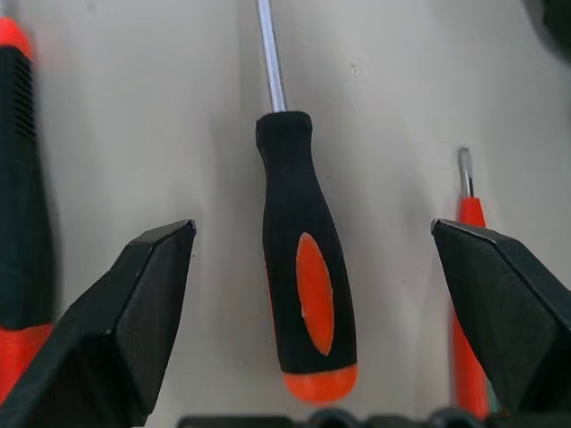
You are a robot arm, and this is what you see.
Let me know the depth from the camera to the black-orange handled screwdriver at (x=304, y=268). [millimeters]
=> 100 millimeters
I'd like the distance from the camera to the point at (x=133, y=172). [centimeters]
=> 12 centimeters
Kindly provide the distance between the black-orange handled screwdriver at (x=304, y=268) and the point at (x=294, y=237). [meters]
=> 0.01 meters
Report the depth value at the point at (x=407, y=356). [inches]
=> 5 inches
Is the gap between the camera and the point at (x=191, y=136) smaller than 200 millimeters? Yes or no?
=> yes
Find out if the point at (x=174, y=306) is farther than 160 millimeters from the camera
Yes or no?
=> no
